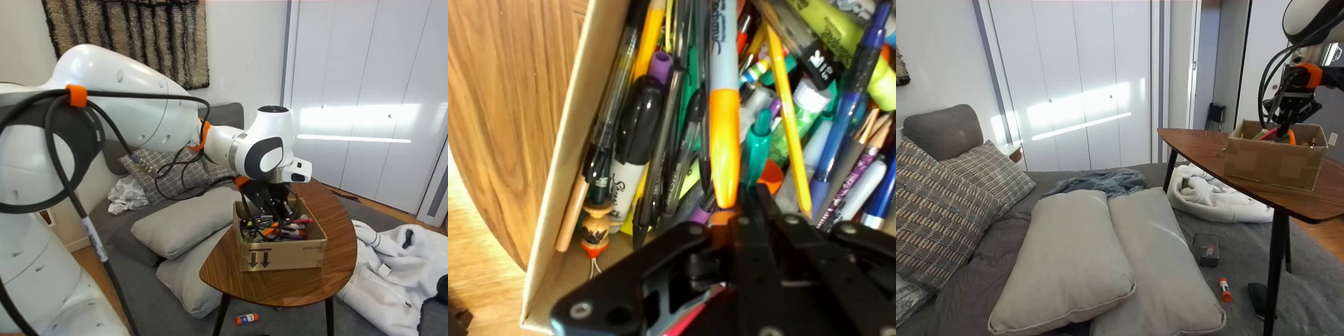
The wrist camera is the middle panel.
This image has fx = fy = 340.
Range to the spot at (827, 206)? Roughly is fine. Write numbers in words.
twenty centimetres
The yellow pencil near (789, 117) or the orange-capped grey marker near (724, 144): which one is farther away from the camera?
the yellow pencil
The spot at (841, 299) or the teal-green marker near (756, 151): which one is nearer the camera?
the spot at (841, 299)
